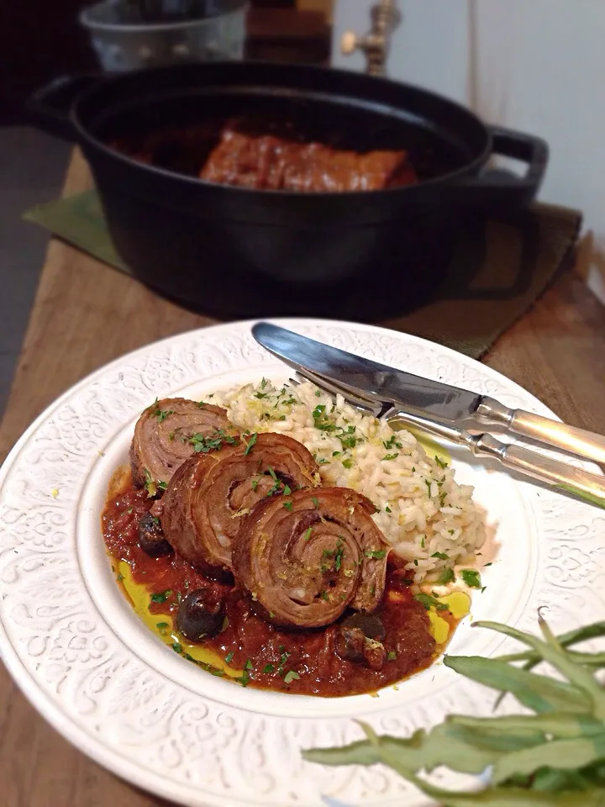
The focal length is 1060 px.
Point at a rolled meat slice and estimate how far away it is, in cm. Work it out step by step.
Pixel: (230, 494)
Endpoints: (170, 543), (297, 442)
Size in the image = sqrt((297 - 170)^2 + (543 - 442)^2) = 162 px
True size ≈ 7.6 cm
Distance = focal length * true size / size in the image = 1060 * 7.6 / 162 = 49.7 cm
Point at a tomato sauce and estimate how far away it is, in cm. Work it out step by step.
Pixel: (258, 635)
Endpoints: (107, 549), (409, 675)
Size in the image = sqrt((409 - 107)^2 + (675 - 549)^2) = 327 px
True size ≈ 14.6 cm
Distance = focal length * true size / size in the image = 1060 * 14.6 / 327 = 47.3 cm
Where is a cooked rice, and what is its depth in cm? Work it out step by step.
Pixel: (373, 470)
Endpoints: (249, 384), (479, 548)
Size in the image = sqrt((479 - 249)^2 + (548 - 384)^2) = 282 px
True size ≈ 14.0 cm
Distance = focal length * true size / size in the image = 1060 * 14.0 / 282 = 52.6 cm
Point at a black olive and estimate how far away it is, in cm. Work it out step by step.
Pixel: (200, 615)
Endpoints: (187, 638), (212, 593)
Size in the image = sqrt((212 - 187)^2 + (638 - 593)^2) = 51 px
True size ≈ 2.3 cm
Distance = focal length * true size / size in the image = 1060 * 2.3 / 51 = 47.8 cm
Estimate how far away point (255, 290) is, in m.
0.634
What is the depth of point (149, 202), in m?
0.614
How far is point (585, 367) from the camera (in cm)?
64.5
